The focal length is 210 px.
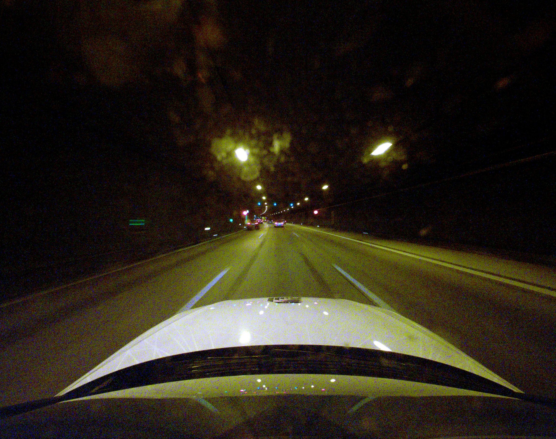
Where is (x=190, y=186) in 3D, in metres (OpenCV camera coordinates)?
(-7.06, -2.41, 16.09)

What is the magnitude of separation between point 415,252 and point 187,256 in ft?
32.8

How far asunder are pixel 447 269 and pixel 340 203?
82.1 feet

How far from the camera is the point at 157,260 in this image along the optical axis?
811 centimetres

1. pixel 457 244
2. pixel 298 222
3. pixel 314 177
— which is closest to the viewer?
pixel 457 244

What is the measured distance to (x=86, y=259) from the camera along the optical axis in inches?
291

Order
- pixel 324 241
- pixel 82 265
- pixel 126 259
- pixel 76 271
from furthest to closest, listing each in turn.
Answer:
pixel 324 241 → pixel 126 259 → pixel 82 265 → pixel 76 271

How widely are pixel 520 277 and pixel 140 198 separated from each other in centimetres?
1412

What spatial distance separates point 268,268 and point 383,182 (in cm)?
1587

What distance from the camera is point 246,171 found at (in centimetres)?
1574

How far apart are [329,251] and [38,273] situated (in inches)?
385

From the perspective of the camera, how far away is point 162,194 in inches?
483

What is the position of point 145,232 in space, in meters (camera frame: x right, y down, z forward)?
(-7.04, 0.73, 10.76)

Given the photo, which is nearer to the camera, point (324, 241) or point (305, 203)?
point (324, 241)

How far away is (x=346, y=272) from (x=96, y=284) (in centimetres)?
634

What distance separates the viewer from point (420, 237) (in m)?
13.5

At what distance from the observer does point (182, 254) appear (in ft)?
31.0

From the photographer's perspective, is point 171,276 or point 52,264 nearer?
point 171,276

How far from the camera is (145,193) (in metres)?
10.7

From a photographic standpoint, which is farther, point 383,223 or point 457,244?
point 383,223

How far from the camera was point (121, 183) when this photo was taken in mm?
9056

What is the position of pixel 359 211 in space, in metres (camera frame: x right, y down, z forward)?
(8.83, -0.78, 23.70)

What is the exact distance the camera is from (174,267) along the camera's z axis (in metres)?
6.78
